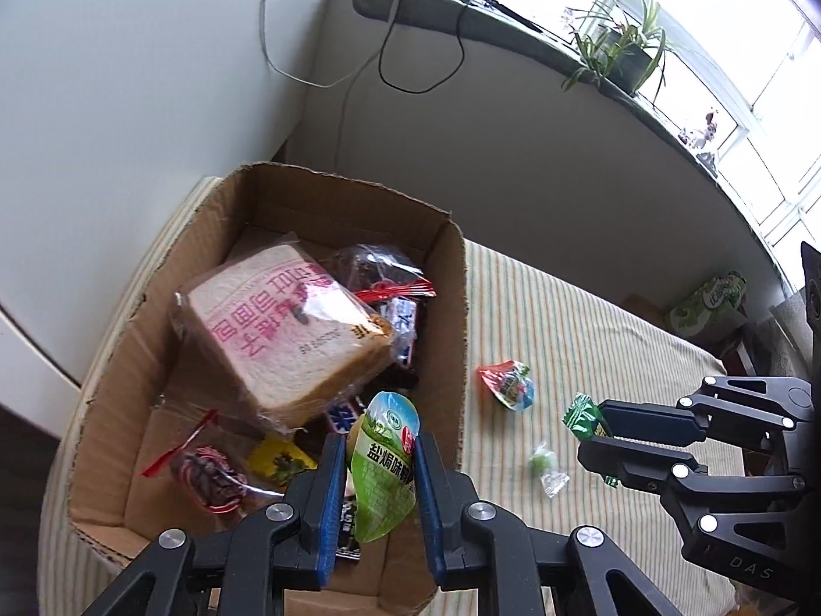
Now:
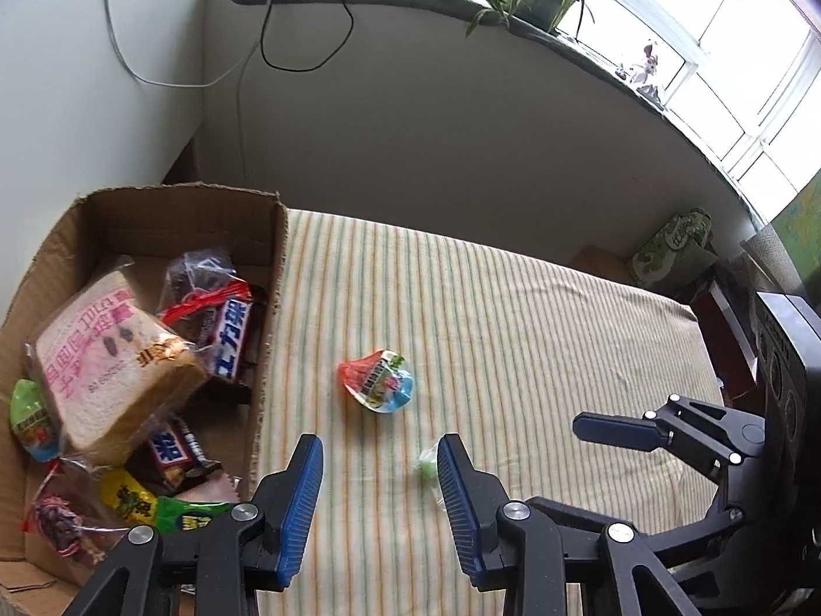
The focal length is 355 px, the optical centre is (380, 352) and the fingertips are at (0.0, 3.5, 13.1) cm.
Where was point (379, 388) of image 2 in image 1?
[514, 391]
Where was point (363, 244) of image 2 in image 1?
[489, 269]
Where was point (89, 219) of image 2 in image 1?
[248, 188]
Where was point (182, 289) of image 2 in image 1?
[369, 277]
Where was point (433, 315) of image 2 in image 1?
[542, 339]
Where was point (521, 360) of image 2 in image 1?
[601, 386]
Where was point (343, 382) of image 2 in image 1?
[484, 382]
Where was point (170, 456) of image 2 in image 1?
[347, 426]
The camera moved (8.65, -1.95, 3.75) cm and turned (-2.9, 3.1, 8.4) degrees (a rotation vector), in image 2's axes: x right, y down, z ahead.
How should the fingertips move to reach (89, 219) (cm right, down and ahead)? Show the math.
In image 1: (248, 188)
Lens distortion: too large to triangulate
Depth by eye ≈ 18.8 cm
Right of the camera ≈ -22.0 cm
Down from the camera ≈ -10.0 cm
From the fingertips = (right, down, depth) - fingertips = (-22.0, -10.0, 18.8) - (0.0, 3.5, 13.1) = (-22.0, -13.5, 5.7) cm
Between the fingers? no
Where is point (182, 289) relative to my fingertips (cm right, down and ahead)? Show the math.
In image 1: (369, 277)
Lens distortion: too large to triangulate
Depth by eye ≈ 17.6 cm
Right of the camera ≈ -11.1 cm
Down from the camera ≈ -3.5 cm
From the fingertips = (right, down, depth) - fingertips = (-11.1, -3.5, 17.6) - (0.0, 3.5, 13.1) = (-11.1, -7.0, 4.5) cm
Between the fingers? no
